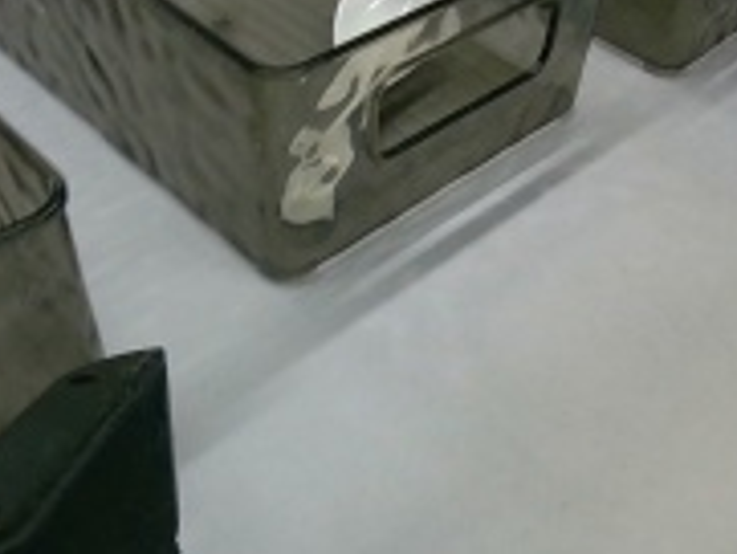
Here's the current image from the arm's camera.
Question: Could you estimate how far the surface at <14, 283> is from the camera? Use a full sentence.
Answer: The camera is separated from the surface at <14, 283> by 18.7 cm.

Question: The surface at <673, 116> closer than the surface at <291, 311>? Yes or no?
Answer: No.

Question: In the actual world, the surface at <14, 283> is how far from the surface at <673, 116>? Use a full sentence.
Answer: As the crow flies, the surface at <14, 283> to the surface at <673, 116> is 26.0 cm.

Question: Give the depth of the surface at <633, 499> relative to the camera. Use a full sentence.
Answer: The estimated depth of the surface at <633, 499> from the camera is 22.8 cm.

Question: What's the depth of the surface at <209, 507> in this frame? Use a full sentence.
Answer: The scene depth at the surface at <209, 507> is 22.2 cm.

